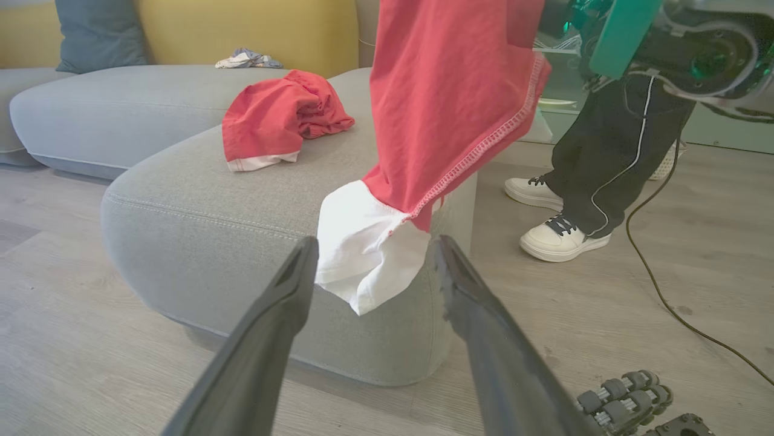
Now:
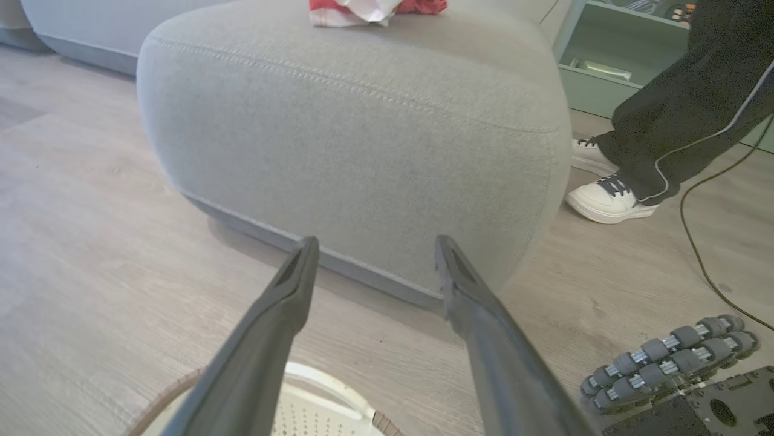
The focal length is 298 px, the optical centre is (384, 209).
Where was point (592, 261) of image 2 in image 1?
[547, 305]
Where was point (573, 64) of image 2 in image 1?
hidden
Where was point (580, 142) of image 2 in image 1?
[531, 181]
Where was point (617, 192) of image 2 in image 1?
[564, 231]
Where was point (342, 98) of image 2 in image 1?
[253, 240]
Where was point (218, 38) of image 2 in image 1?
[158, 195]
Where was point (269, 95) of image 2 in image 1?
[199, 240]
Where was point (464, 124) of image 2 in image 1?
hidden
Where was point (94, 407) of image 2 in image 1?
out of view
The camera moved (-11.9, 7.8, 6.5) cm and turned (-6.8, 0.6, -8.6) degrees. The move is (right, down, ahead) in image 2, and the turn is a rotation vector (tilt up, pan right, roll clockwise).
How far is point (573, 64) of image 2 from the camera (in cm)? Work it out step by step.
Match in image 1: hidden, so can't triangulate
Estimated depth ≈ 137.4 cm
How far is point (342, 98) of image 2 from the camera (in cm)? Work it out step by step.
Match in image 1: (253, 240)
Lens distortion: small
Without the rotation = (253, 240) rotated by (6.8, -0.6, 8.6) degrees = (249, 185)
Shift in x = 249 - 342 = -93 px
Pixels from centre = 249 - 384 = -135 px
Depth = (focal length · move right - pixels from centre · move ahead) / shift = (298 · (-11.9) - (-135) · 6.5) / (-93) = (-3546.2 - (-877.5)) / (-93) = -2668.7 / (-93) = 28.7 cm
